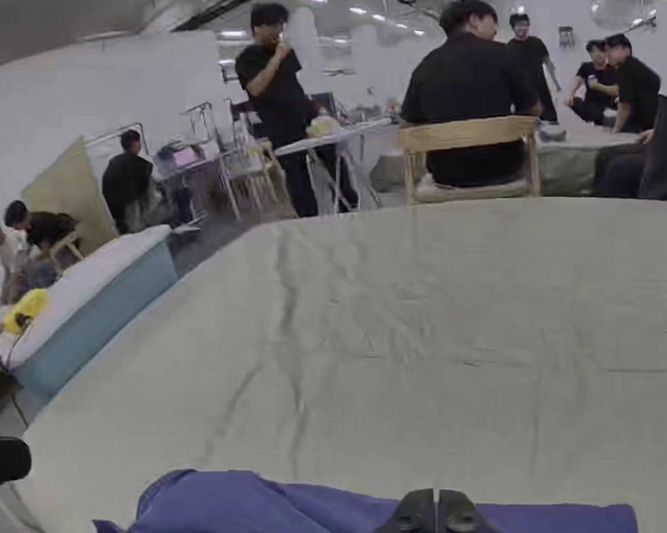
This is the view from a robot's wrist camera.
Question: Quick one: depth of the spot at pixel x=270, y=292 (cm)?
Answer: 85.1 centimetres

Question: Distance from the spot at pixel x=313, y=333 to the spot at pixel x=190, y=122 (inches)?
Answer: 209.6 inches

